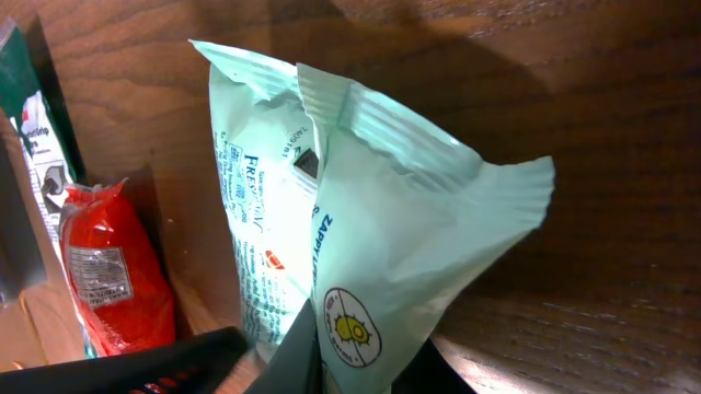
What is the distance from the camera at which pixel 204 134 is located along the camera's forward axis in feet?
0.455

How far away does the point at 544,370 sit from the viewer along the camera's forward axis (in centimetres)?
7.7

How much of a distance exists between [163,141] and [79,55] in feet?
0.314

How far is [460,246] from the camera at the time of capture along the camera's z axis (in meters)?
0.062

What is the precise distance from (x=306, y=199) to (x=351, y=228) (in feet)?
0.070

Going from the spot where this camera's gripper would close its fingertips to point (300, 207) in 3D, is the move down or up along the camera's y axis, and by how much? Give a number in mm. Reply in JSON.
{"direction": "up", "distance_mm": 32}

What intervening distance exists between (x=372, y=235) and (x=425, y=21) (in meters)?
0.046

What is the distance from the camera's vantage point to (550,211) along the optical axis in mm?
68

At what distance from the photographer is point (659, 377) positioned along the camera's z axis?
0.064 m

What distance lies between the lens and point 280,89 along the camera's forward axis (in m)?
0.090

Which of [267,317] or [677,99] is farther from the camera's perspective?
[267,317]

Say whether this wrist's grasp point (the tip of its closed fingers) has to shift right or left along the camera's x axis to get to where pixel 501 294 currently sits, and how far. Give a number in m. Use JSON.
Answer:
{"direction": "right", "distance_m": 0.034}

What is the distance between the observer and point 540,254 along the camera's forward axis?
0.233 ft

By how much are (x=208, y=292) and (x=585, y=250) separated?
159mm

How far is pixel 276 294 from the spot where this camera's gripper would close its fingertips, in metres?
0.023

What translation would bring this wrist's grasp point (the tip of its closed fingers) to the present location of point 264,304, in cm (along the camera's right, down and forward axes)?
(-2.5, -0.1, 1.5)

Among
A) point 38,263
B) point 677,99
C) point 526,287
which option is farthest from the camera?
point 38,263

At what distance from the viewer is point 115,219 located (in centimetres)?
17.4

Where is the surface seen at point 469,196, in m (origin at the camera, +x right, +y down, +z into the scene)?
(0.023, 0.000, 0.067)

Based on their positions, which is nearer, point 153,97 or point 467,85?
point 467,85

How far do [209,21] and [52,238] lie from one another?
13.02 inches

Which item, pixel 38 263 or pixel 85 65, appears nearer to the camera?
pixel 85 65

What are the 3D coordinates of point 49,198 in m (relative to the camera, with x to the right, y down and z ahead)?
(-0.225, 0.002, 0.266)

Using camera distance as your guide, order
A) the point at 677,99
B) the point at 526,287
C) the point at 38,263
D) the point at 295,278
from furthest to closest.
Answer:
the point at 38,263 → the point at 295,278 → the point at 526,287 → the point at 677,99

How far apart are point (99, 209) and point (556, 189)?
0.196 m

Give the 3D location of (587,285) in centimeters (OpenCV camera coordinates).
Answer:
(4.6, 1.7, 6.7)

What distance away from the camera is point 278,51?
0.103 metres
